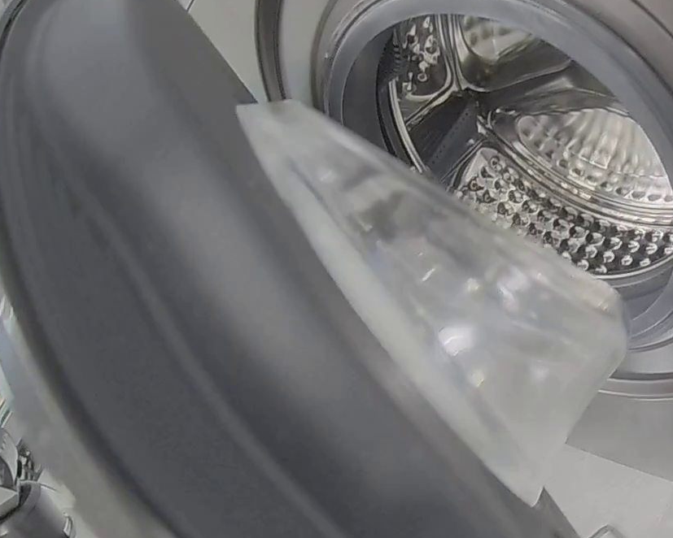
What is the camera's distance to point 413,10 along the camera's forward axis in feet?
0.701

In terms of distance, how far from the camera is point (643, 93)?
5.78 inches

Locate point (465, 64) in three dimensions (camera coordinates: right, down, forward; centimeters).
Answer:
(16.0, -29.1, 55.6)

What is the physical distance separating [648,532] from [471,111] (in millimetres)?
641

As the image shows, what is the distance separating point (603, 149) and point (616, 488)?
0.478 m

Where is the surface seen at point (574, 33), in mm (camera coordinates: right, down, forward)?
(94, -108, 156)

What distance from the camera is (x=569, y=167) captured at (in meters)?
0.506

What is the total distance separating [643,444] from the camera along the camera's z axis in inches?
13.54

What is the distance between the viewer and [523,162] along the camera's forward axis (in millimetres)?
573

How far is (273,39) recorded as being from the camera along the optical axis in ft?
1.071

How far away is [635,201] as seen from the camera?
43.5cm

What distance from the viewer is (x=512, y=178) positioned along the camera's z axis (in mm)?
579

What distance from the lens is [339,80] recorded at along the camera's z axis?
29.8 centimetres

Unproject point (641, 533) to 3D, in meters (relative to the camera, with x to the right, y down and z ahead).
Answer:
(0.364, 0.345, 0.379)

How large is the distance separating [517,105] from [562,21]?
0.424 metres

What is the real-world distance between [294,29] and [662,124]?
0.255 meters
